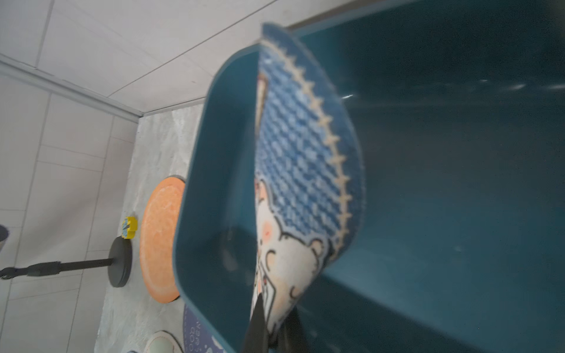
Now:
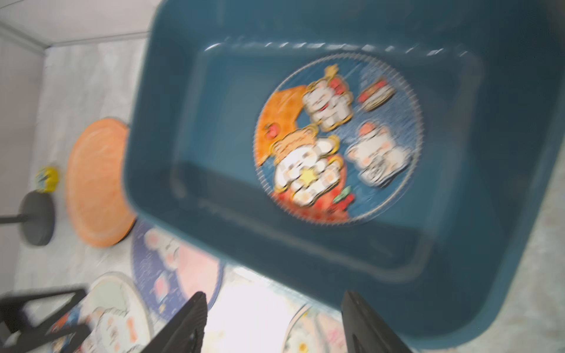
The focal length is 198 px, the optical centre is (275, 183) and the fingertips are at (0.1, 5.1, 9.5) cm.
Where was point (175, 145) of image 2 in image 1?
[225, 208]
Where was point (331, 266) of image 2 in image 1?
out of view
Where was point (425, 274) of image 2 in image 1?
out of view
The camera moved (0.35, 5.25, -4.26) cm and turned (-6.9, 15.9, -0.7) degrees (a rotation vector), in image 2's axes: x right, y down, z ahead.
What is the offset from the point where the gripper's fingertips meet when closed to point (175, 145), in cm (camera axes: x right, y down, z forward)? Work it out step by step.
In image 1: (225, 208)
Lens distortion: small, but non-square pixels can throw off triangulation
Estimated depth ≈ 28.7 cm
Right of the camera ≈ -14.4 cm
Down from the camera ≈ -5.2 cm
From the fingertips = (right, down, depth) − fingertips = (-14.4, -5.2, 28.7) − (0.1, 5.1, 9.5) = (-14.5, -10.3, 19.2) cm
If I closed now, would that point be between the fingertips? no
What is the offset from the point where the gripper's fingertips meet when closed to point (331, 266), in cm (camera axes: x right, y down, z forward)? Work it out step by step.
In image 1: out of view, so can't triangulate
Estimated depth ≈ 20.9 cm
Right of the camera ≈ 6.0 cm
Down from the camera ≈ 8.2 cm
From the fingertips = (right, down, depth) − fingertips = (6.0, 8.2, 20.9) − (0.1, 5.1, 9.5) = (5.9, 3.1, 11.4) cm
If I closed now, would that point be between the fingertips? no
